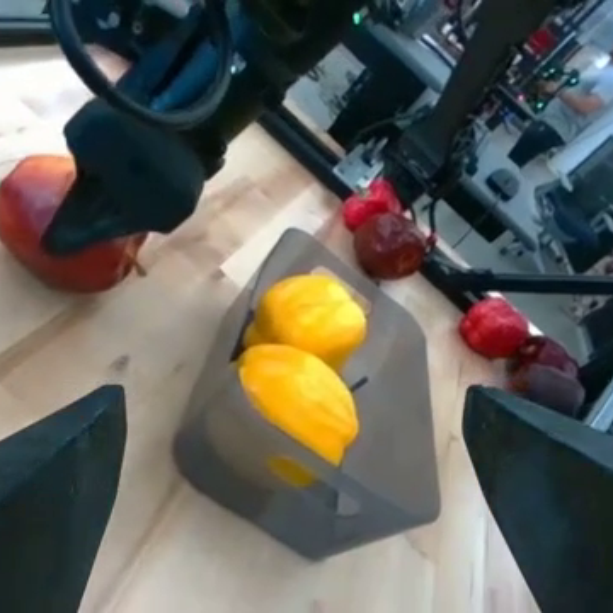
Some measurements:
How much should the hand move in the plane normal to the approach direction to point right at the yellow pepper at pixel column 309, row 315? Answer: right by 1.2 in; down by 2.8 in
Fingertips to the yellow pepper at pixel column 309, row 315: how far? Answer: 10.2 in
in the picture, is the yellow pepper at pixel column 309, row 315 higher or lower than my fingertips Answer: higher
